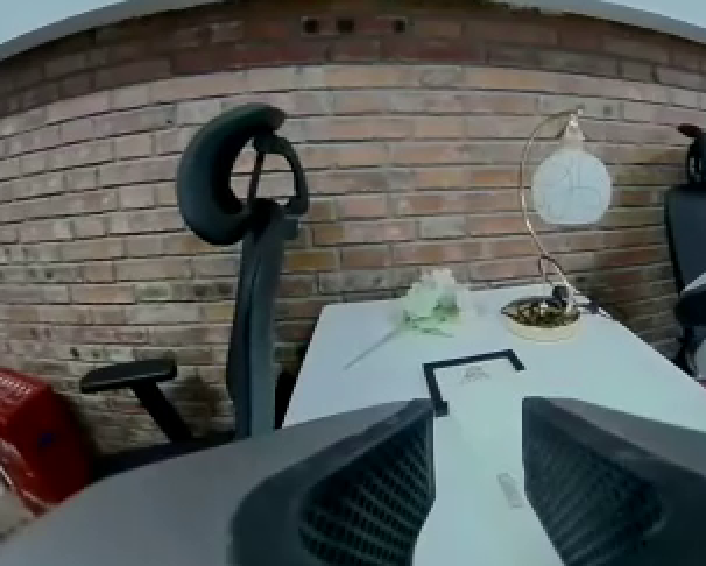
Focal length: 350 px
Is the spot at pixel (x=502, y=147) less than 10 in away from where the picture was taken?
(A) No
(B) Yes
A

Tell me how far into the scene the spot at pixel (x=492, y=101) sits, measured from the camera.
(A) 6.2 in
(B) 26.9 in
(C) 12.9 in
B

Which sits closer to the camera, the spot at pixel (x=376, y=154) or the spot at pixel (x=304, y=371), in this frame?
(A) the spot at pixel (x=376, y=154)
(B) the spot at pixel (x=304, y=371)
B

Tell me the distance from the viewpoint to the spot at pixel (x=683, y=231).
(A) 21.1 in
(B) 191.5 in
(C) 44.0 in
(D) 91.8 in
A

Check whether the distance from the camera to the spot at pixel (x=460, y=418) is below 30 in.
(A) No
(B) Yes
B

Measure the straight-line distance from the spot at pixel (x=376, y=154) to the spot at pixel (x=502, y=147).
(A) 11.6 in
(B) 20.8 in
A

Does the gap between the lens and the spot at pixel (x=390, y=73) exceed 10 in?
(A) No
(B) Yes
B

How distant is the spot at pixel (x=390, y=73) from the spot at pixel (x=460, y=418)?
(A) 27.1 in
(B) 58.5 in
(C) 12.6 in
A

